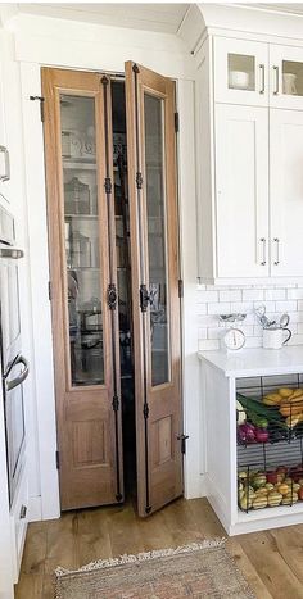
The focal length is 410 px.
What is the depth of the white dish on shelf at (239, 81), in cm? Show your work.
Opposite edges: (228, 80), (249, 80)
Physical span ≈ 10.6 cm
Apparent span = 249 - 228 = 21 px
Distance = focal length · physical span / apparent span = 410 · 10.6 / 21 = 207.0 cm
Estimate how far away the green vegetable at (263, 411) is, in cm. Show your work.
Opposite edges: (238, 403), (285, 425)
Physical span ≈ 27.9 cm
Apparent span = √((285 - 238)² + (425 - 403)²) = 52 px
Distance = focal length · physical span / apparent span = 410 · 27.9 / 52 = 220.0 cm
